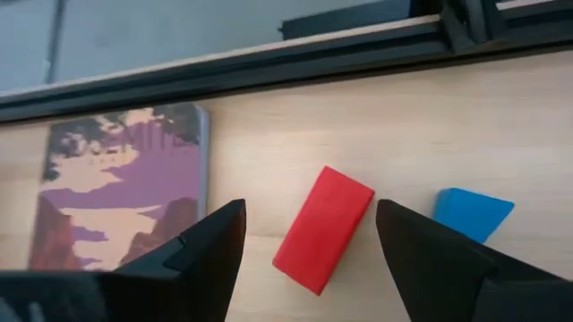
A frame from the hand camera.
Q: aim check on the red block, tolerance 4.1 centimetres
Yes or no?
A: yes
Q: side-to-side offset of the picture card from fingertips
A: 13.1 centimetres left
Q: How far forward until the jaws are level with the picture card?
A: about 9.6 centimetres
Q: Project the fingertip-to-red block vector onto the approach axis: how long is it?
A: about 2.8 centimetres
